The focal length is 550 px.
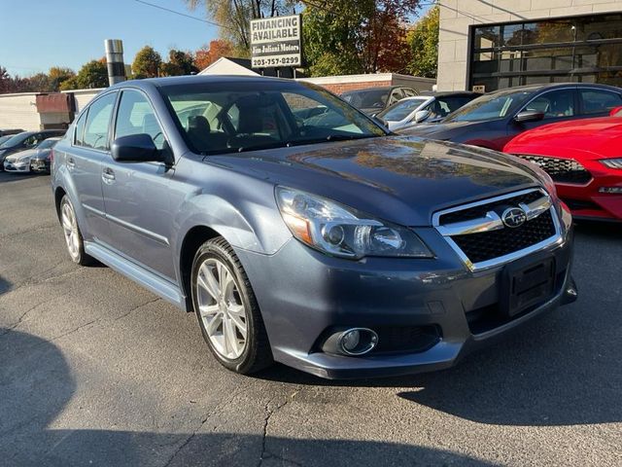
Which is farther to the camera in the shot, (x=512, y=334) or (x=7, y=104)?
(x=7, y=104)

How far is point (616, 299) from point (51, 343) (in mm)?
3846

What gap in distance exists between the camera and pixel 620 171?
4.70m

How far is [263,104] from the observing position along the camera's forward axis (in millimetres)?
3912

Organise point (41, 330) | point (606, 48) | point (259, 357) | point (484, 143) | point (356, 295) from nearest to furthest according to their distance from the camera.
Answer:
point (356, 295) → point (259, 357) → point (41, 330) → point (484, 143) → point (606, 48)

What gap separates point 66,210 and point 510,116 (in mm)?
5201

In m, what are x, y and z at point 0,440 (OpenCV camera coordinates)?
(-1.51, 1.00, 2.65)

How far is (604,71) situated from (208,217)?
16.8 meters

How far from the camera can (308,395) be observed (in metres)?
2.85

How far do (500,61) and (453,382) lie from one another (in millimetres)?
16756

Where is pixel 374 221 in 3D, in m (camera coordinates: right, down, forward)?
(0.29, -0.05, 2.46)

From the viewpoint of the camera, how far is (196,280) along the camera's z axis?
3.20m

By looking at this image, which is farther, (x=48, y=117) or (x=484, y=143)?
(x=48, y=117)

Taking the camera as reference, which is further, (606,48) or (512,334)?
(606,48)

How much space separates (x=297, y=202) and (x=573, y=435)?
1593mm

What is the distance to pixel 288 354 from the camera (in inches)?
103

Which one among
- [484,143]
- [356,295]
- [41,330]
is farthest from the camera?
[484,143]

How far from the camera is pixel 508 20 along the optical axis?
54.9 ft

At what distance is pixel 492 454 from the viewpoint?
2.28 metres

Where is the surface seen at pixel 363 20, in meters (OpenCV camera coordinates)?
(2.84, -11.40, 29.34)

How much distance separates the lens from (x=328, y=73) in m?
30.1

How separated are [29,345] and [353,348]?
243cm

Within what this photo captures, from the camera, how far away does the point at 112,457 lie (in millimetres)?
2459
